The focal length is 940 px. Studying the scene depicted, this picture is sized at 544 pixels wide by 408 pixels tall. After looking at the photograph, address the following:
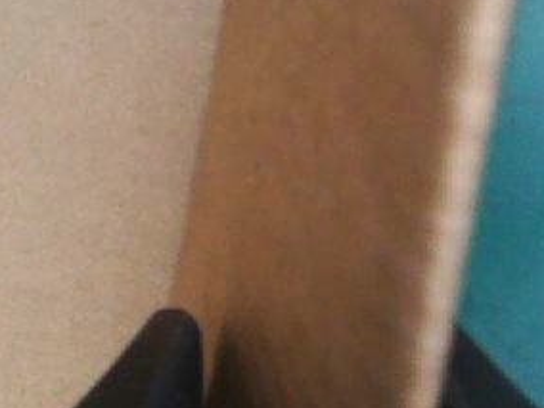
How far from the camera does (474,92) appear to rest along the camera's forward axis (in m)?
0.076

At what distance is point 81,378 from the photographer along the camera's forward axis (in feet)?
0.641

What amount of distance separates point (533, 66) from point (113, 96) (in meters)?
0.078

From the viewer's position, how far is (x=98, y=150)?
0.184 meters

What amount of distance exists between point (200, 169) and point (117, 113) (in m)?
0.022

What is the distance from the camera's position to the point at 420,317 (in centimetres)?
8.1

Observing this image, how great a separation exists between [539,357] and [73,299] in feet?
0.297

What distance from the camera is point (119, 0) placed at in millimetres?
176

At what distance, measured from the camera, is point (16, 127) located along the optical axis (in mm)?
186

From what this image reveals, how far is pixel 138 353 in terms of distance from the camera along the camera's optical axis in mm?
106

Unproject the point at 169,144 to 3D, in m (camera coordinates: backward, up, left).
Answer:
(-0.180, 0.011, 0.020)

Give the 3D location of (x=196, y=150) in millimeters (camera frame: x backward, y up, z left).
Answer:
(-179, 10, 14)

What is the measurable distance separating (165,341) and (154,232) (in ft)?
0.256

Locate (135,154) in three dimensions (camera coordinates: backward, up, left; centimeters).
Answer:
(-18.2, 1.0, 2.6)

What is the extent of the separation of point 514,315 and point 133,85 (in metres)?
0.083

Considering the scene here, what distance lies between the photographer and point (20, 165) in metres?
0.188

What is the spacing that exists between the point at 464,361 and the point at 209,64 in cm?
8.9

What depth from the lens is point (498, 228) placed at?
0.567 ft
